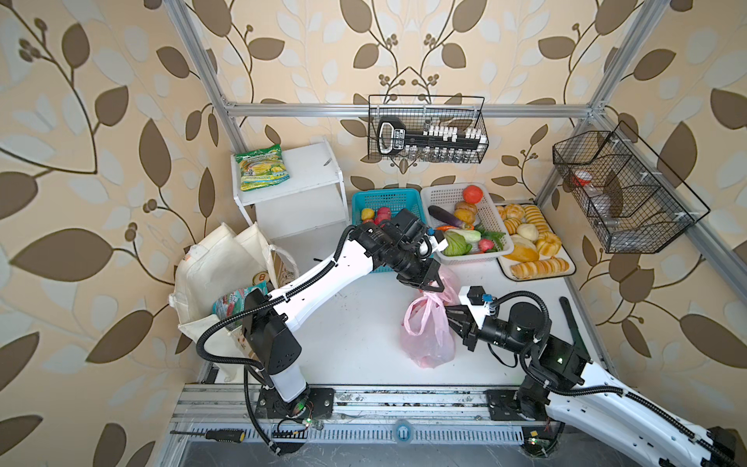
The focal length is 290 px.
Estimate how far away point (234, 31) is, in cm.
78.5
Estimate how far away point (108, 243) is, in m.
0.57
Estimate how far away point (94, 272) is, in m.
0.54
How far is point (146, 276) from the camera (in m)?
0.66
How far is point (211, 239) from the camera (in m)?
0.77
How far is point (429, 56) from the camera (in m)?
0.82
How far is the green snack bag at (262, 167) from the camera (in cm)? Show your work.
Opposite edges: (239, 172), (285, 162)
Actual size ≈ 12.9 cm
Size in the image = √((285 - 239)² + (172 - 162)²) = 47 px
Distance from the camera = focal length · actual size / size in the image = 290 · 12.9 / 47 = 79.6 cm
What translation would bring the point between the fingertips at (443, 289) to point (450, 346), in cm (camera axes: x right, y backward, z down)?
1.6, 0.7, 13.5
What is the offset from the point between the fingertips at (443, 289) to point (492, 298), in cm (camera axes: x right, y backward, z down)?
7.2, 12.5, -0.8
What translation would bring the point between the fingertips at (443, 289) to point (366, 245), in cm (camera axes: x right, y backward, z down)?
-17.5, 17.2, -11.6
